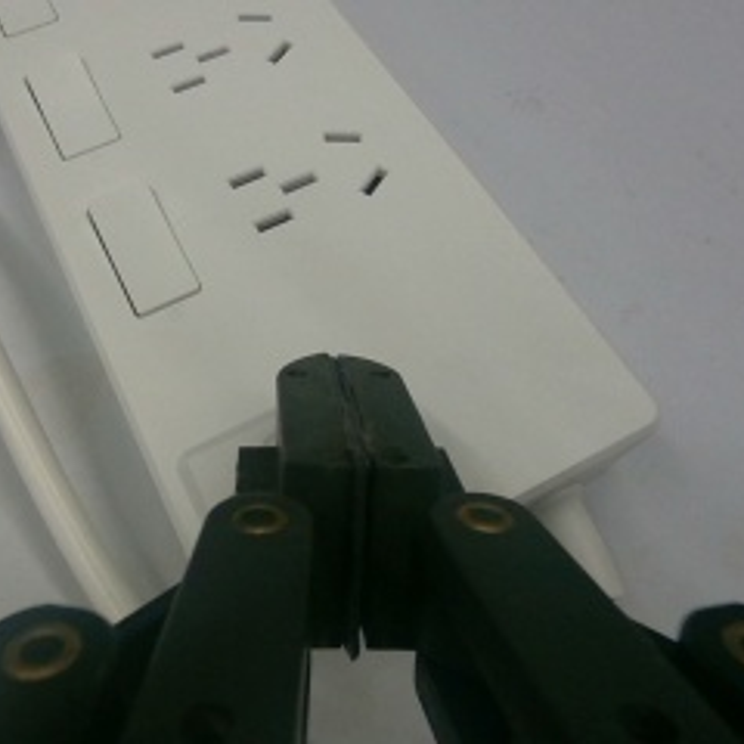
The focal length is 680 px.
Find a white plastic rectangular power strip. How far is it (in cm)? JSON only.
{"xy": [277, 227], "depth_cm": 13.5}
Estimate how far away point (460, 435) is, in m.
0.12
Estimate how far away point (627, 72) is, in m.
0.18
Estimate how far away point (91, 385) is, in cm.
14.9
